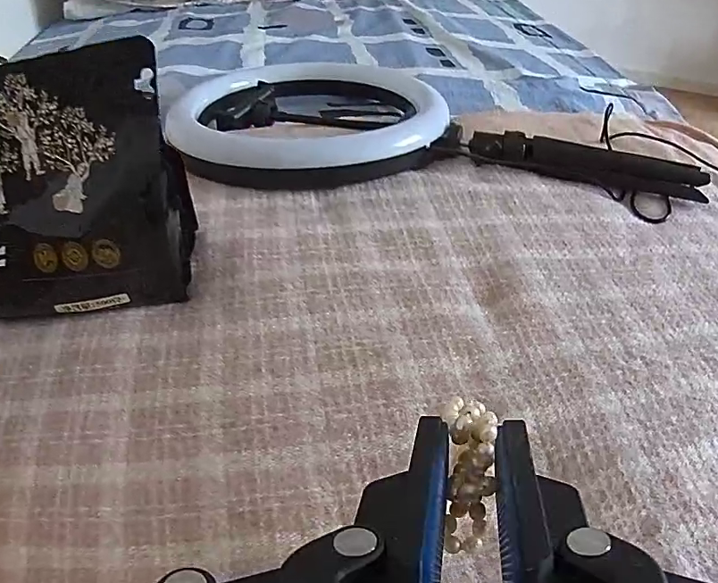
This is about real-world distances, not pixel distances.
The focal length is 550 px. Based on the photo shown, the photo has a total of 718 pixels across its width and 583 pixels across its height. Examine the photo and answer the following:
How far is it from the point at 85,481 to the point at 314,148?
262 millimetres

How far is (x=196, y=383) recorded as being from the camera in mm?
260

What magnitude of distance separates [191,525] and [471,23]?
0.915 meters

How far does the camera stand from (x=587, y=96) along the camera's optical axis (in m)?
0.613

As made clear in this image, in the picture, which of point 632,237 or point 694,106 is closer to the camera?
point 632,237

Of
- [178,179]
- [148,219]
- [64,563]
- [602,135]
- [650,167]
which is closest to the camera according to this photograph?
[64,563]

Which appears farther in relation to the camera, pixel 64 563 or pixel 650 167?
pixel 650 167

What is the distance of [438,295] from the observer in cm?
31.2

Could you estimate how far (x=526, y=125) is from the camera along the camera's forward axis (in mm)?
494

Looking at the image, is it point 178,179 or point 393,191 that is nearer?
point 178,179

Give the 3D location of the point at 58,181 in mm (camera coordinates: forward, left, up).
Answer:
(249, 157, 55)

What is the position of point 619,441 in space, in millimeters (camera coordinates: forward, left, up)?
(236, -122, -73)

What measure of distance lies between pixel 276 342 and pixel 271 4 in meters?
0.814

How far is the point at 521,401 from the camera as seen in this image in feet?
0.840

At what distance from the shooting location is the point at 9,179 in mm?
242

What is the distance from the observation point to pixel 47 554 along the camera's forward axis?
7.38 inches

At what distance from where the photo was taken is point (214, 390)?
0.257 m

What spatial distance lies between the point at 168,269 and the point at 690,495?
285mm

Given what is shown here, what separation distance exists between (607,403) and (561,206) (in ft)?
0.605

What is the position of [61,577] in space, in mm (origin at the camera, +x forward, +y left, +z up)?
(181, 129, -114)

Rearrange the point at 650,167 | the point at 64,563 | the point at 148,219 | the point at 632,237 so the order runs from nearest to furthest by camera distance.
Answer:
the point at 64,563, the point at 148,219, the point at 632,237, the point at 650,167

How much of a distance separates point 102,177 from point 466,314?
0.679 ft

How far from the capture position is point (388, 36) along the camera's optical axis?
2.490 ft
